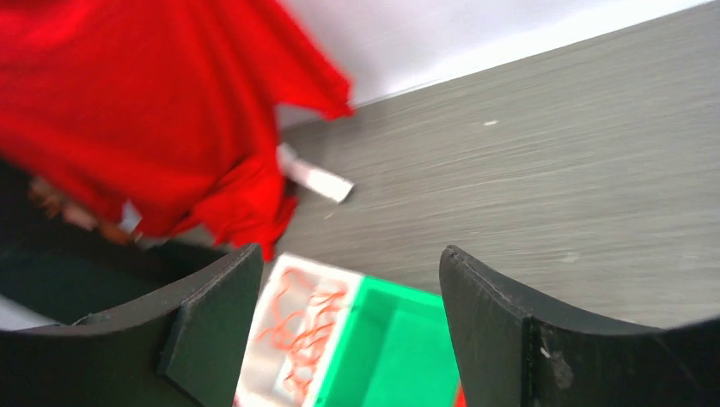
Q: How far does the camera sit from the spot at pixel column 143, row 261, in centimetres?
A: approx. 51.8 cm
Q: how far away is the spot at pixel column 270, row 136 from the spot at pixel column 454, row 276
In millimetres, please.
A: approx. 415 mm
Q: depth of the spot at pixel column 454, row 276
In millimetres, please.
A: approx. 128 mm
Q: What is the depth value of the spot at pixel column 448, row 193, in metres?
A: approx. 0.479 m
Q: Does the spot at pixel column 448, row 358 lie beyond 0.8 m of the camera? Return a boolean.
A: false
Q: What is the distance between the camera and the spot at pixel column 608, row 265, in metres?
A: approx. 0.358 m
